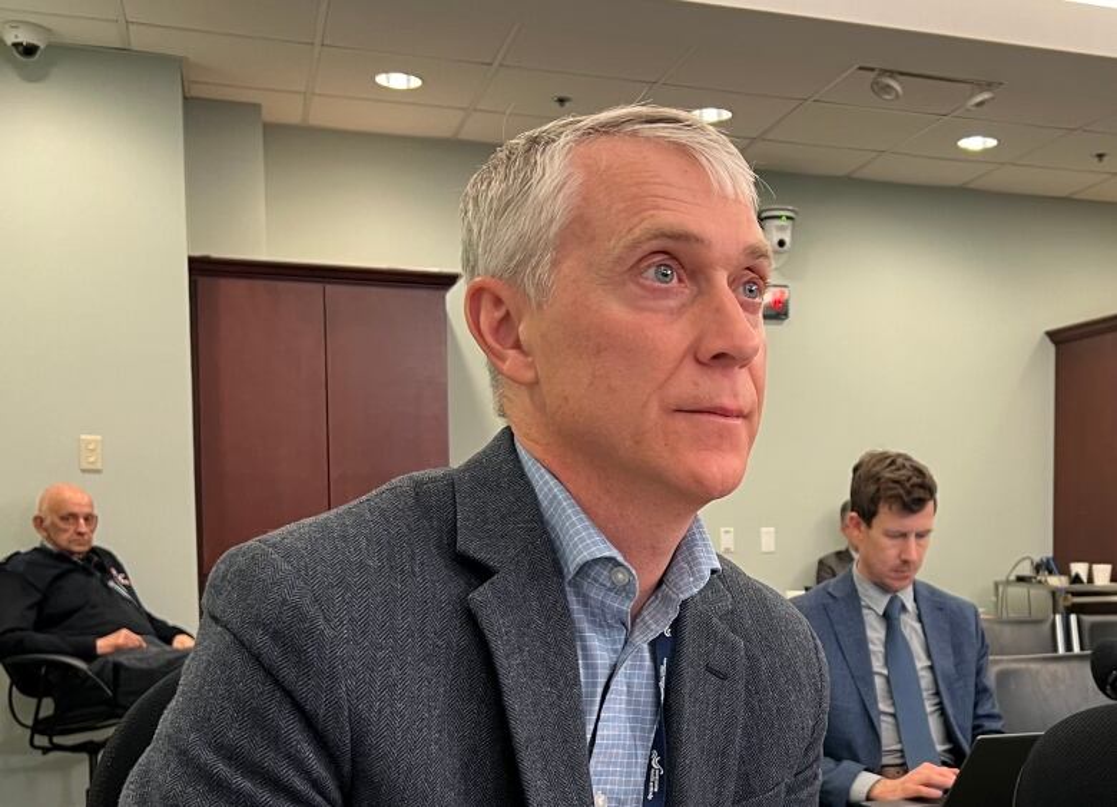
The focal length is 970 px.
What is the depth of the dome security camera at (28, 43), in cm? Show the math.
Edge pixels: (0, 38), (49, 38)
Physical span ≈ 19.2 cm
Apparent span = 49 - 0 = 49 px
Distance from the camera = focal length * physical span / apparent span = 970 * 19.2 / 49 = 380.1 cm
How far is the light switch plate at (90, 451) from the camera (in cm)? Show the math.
Edge pixels: (90, 434), (90, 472)
Physical span ≈ 15.3 cm
Apparent span = 472 - 434 = 38 px
Distance from the camera = focal length * physical span / apparent span = 970 * 15.3 / 38 = 390.6 cm
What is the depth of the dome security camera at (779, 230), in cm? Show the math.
Edge pixels: (777, 206), (777, 254)
Physical span ≈ 26.9 cm
Apparent span = 254 - 206 = 48 px
Distance from the camera = focal length * physical span / apparent span = 970 * 26.9 / 48 = 543.6 cm
